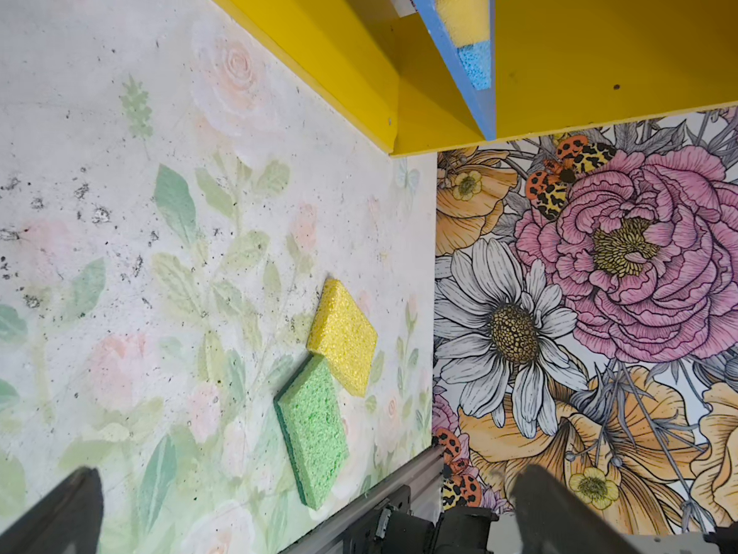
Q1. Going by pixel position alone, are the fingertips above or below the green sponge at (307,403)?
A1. The fingertips appear below the green sponge at (307,403) in the photo.

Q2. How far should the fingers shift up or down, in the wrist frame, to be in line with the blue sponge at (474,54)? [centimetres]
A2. Estimate: 6.5 centimeters up.

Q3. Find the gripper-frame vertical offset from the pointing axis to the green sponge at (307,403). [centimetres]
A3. The TCP, moving up or down in gripper coordinates to center on the green sponge at (307,403), needs to go 19.9 centimeters down.

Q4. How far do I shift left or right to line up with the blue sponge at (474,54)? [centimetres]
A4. About 15.1 centimeters right.

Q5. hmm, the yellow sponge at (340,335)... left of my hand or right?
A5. Hmm, right.

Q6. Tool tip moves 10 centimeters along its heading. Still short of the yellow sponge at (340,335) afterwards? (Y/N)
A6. Y

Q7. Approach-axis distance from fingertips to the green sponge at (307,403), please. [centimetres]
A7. Looks like 22.5 centimeters.

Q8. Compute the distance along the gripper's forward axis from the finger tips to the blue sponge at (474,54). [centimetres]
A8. Still 34.9 centimeters.

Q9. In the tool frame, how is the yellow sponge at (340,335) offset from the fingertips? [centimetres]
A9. Move 3.6 centimeters right, 18.7 centimeters down and 30.3 centimeters forward.

